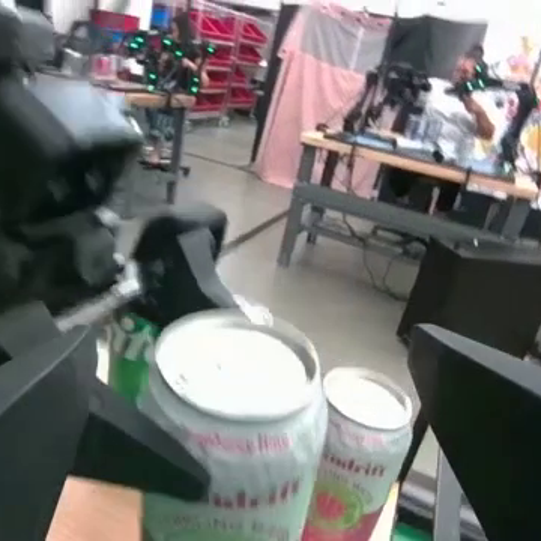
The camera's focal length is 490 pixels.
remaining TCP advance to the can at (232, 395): 3 cm
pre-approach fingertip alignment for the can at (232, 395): left: 1 cm, down: 3 cm
